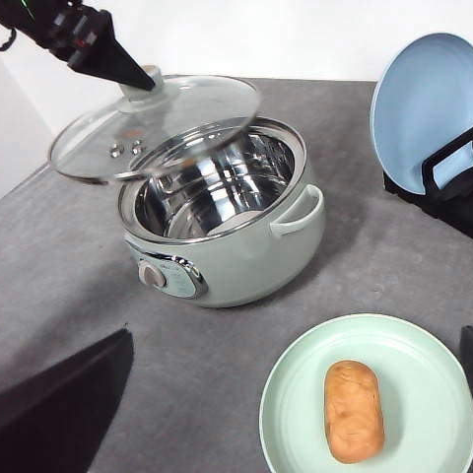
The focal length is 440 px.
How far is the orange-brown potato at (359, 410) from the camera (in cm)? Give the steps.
True size ≈ 4.9 cm
Edges: (324, 413), (380, 409)
Size in the image = sqrt((380 - 324)^2 + (413 - 409)^2) = 56 px
Depth = focal length * true size / size in the image = 440 * 4.9 / 56 = 38.5 cm
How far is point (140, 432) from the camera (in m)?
0.474
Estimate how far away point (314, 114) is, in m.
0.841
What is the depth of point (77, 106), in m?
1.402
